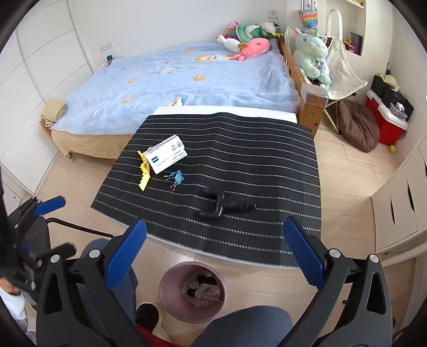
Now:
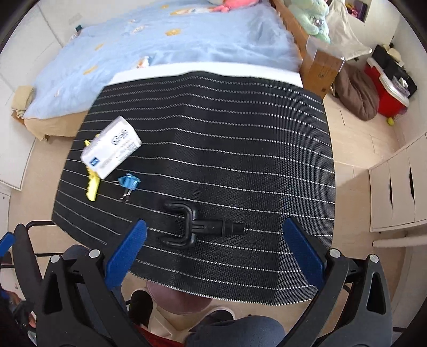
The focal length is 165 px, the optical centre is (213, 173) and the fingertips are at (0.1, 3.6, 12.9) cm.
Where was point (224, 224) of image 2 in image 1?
[242, 201]
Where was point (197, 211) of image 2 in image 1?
[224, 194]
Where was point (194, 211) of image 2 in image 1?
[223, 193]
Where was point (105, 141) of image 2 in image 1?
[165, 147]
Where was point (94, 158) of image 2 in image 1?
[155, 157]
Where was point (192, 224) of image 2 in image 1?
[221, 201]
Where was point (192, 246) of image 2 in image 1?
[219, 217]
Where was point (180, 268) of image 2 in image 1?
[208, 235]
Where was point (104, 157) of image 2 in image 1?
[162, 158]
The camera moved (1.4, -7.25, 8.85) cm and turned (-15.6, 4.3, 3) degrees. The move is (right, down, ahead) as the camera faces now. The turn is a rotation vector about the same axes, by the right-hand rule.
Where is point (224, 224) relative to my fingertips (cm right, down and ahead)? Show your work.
In image 1: (242, 201)
Lens distortion: small
Corrected for the turn = (242, 201) rotated by (15.6, -4.3, -3) degrees = (229, 154)
Shift in y = 154 - 224 = -70 px
Pixels from centre = 154 - 173 = -19 px
Depth = (focal length * move down - pixels from centre * move ahead) / shift = (165 * (-7.25) - (-19) * 8.85) / (-70) = (-1196.25 - (-168.15)) / (-70) = -1028.1 / (-70) = 14.7 cm
Right of the camera ~ 1.0 cm
Down from the camera ~ 4.7 cm
From the fingertips = (right, down, depth) - fingertips = (1.0, 4.7, 14.7) - (0.1, 3.6, 12.9) = (0.9, 1.1, 1.8) cm
Between the fingers? maybe
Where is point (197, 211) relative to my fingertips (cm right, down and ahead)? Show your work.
In image 1: (224, 194)
Lens distortion: small
Corrected for the turn = (224, 194) rotated by (15.6, -4.3, -3) degrees = (211, 149)
Shift in y = 149 - 211 = -62 px
Pixels from centre = 149 - 173 = -24 px
Depth = (focal length * move down - pixels from centre * move ahead) / shift = (165 * (-7.25) - (-24) * 8.85) / (-62) = (-1196.25 - (-212.4)) / (-62) = -983.85 / (-62) = 15.9 cm
Right of the camera = (x - centre x) * depth / focal length = (197 - 213) * 15.9 / 165 = -1.5 cm
Down from the camera = (y - centre y) * depth / focal length = (211 - 173) * 15.9 / 165 = 3.7 cm
From the fingertips = (right, down, depth) - fingertips = (-1.5, 3.7, 15.9) - (0.1, 3.6, 12.9) = (-1.6, 0.1, 3.0) cm
Between the fingers? no
